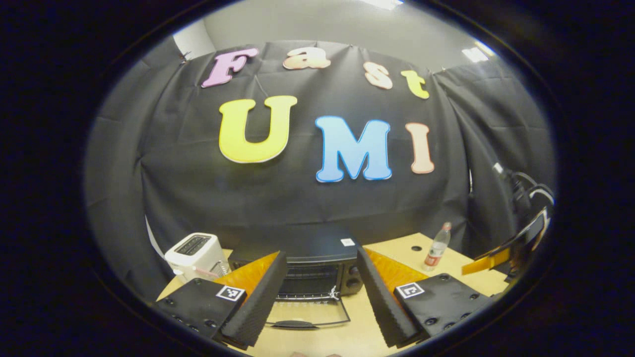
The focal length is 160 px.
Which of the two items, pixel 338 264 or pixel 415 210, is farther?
pixel 415 210

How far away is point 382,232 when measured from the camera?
719 millimetres

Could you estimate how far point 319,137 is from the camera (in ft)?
2.09

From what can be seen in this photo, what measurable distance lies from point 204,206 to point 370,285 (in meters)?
0.74

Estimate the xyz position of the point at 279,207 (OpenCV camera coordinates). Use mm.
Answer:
(-159, 116, 632)

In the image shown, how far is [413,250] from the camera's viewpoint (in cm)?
57.9

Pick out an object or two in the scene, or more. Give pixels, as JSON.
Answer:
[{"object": "pale grey wall", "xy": [317, 25]}]

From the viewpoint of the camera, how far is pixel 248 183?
0.60 meters

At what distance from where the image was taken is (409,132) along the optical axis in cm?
69.9

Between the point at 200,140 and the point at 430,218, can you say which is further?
the point at 430,218

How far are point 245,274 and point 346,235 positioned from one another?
1.333ft

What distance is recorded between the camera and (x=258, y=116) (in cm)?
60.8

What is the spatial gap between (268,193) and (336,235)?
0.33m

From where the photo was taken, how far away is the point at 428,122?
0.72 metres

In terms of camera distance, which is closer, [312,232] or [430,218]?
[312,232]

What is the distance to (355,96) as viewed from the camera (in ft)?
2.15

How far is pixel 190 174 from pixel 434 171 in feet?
4.12

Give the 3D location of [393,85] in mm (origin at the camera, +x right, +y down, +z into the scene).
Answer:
(438, -636, 679)
